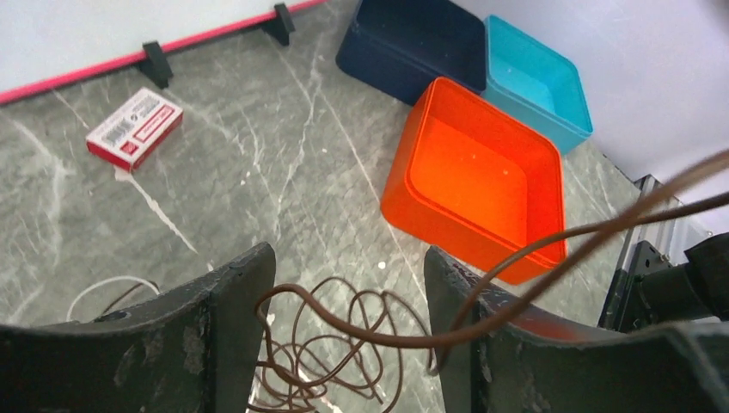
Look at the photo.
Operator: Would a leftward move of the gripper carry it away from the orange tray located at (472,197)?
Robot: Yes
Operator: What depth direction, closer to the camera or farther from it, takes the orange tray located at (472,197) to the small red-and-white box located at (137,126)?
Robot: Closer
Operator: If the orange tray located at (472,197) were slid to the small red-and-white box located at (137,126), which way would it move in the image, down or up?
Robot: Up
